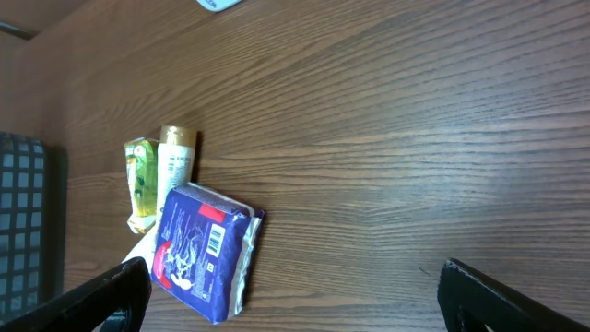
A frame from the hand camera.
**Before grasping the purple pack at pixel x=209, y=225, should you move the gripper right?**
no

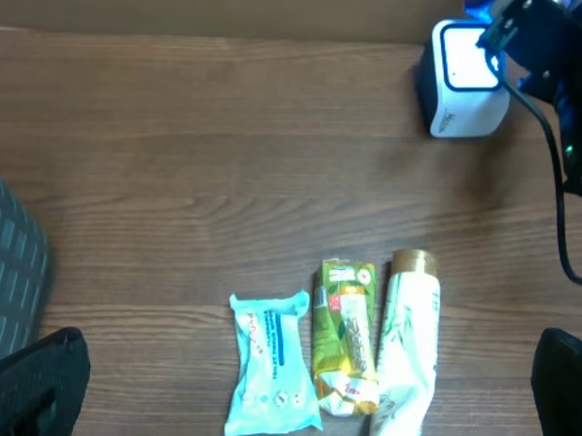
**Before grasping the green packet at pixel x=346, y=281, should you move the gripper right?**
yes

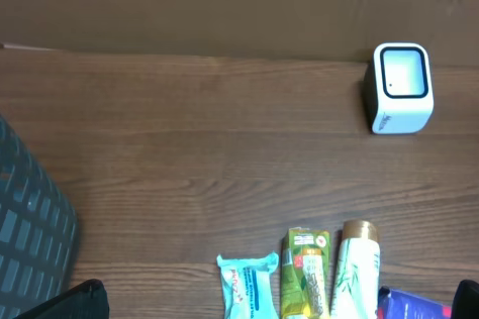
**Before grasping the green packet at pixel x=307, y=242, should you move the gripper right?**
yes

